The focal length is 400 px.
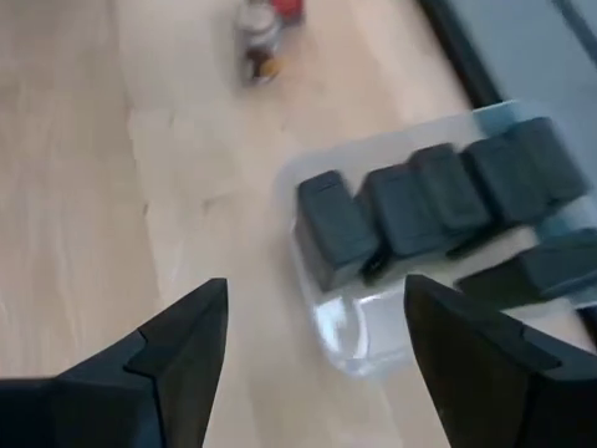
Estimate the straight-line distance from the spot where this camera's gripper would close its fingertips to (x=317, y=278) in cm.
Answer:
17.3

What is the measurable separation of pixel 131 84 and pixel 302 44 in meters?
0.168

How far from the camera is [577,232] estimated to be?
9.67 inches

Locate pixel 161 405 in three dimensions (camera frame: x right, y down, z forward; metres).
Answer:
(-0.021, 0.027, 0.059)

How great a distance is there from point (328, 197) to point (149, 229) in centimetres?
15.9

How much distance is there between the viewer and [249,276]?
311mm

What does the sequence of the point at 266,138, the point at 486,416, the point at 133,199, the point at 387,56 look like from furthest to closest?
the point at 387,56 > the point at 266,138 > the point at 133,199 > the point at 486,416

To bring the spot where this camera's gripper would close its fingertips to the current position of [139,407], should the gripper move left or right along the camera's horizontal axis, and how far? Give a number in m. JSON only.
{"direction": "left", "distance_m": 0.025}

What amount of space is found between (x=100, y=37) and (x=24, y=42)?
74mm

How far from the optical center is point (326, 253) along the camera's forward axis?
233 mm

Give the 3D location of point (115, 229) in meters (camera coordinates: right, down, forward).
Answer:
(-0.149, 0.005, 0.318)

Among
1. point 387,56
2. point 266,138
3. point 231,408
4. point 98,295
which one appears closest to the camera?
point 231,408

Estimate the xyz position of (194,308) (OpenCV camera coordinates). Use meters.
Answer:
(-0.022, 0.017, 0.083)

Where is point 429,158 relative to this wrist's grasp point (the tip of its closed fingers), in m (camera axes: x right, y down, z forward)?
(0.077, -0.060, 0.147)

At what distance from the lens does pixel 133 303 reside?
29.8 centimetres

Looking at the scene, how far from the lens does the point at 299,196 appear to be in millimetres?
245

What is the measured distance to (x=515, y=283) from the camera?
239mm

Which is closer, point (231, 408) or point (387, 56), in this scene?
point (231, 408)

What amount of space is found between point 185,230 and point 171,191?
3.8 centimetres

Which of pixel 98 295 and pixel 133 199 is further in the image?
pixel 133 199

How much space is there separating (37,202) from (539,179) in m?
0.370

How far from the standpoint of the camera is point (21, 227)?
31.3 cm

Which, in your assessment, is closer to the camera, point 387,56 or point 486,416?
point 486,416

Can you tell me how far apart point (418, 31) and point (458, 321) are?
1.302ft

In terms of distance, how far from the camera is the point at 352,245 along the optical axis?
0.233m

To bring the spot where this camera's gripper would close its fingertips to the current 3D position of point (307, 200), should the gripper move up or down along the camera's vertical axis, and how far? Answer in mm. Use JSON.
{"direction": "up", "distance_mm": 33}

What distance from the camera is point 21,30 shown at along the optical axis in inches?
15.06
